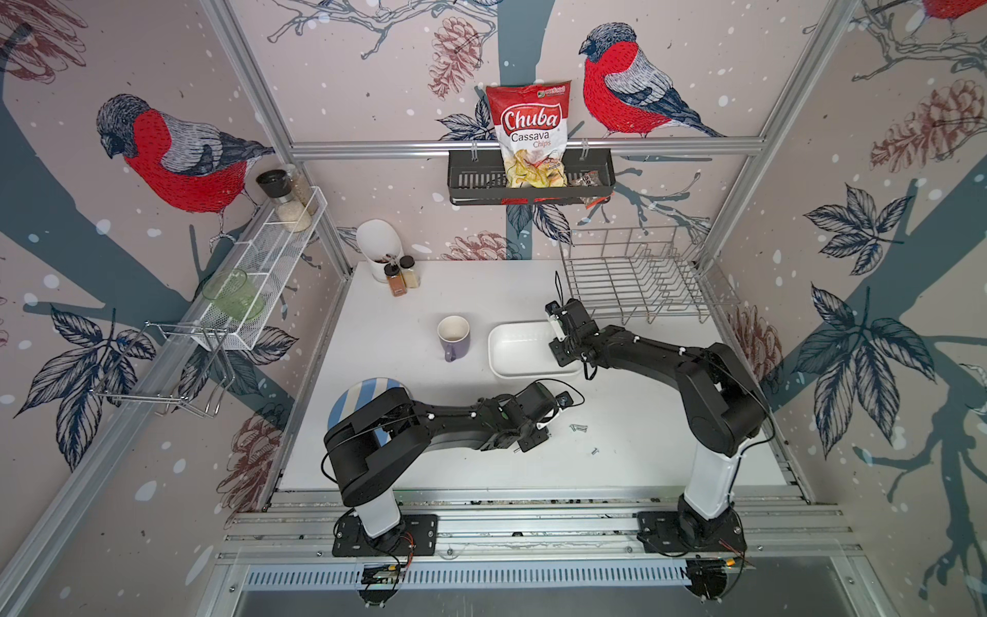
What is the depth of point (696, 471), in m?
0.607
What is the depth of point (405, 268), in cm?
112.6
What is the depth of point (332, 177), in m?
1.035
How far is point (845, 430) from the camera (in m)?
0.761
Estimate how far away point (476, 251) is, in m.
1.247
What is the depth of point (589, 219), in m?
1.170
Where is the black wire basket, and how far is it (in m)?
(476, 179), 0.951 m
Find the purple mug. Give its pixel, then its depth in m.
(453, 331), 0.988 m
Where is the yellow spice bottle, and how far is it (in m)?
(412, 278), 1.147 m
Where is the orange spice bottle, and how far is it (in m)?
(398, 286), 1.130 m
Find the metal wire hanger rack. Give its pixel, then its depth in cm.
(187, 367), 68.1 cm
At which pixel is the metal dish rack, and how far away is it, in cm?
(652, 274), 112.9 cm
